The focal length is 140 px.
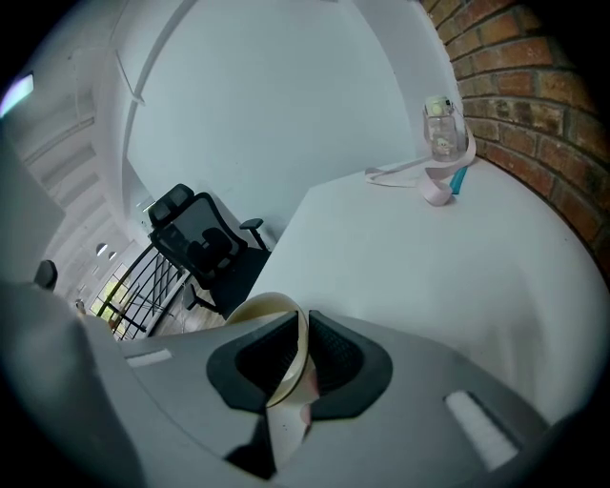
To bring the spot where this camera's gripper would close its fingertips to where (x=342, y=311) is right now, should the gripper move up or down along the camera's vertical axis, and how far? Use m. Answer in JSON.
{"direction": "down", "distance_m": 0.031}

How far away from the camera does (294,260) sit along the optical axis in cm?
27.1

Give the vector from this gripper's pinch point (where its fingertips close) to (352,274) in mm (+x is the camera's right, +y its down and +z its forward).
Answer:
(74, -7, 85)

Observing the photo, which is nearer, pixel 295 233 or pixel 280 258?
pixel 280 258

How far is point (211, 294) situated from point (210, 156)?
96.2cm

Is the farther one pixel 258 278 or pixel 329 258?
pixel 258 278

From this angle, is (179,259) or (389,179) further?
(179,259)

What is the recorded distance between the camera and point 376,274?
0.564 ft

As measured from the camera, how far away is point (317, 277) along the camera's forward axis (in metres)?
0.214

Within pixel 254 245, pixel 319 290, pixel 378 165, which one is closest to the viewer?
pixel 319 290

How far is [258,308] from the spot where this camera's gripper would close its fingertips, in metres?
0.068

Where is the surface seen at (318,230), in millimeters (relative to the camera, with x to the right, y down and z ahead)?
(32, -23, 309)

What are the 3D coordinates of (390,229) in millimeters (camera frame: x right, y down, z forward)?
(143, -20, 217)

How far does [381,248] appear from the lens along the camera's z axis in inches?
7.83

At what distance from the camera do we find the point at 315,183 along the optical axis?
2.306 ft

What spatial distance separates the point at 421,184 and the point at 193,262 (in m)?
1.224

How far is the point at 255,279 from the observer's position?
81.5cm

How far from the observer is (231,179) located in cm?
84.7

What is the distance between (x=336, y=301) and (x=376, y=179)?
35.5cm

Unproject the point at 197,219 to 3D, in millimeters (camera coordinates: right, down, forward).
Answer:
(-767, -154, 897)

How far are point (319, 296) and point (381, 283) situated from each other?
83mm

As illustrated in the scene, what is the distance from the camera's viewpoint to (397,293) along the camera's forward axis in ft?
0.466

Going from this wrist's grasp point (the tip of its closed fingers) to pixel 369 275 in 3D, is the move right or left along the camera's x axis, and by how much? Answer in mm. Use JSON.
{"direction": "right", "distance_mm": 93}

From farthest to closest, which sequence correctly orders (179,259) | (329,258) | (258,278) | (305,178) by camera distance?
(179,259) → (305,178) → (258,278) → (329,258)

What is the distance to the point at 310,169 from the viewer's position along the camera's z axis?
0.657m

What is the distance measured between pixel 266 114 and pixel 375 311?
810mm

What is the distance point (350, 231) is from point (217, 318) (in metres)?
1.769
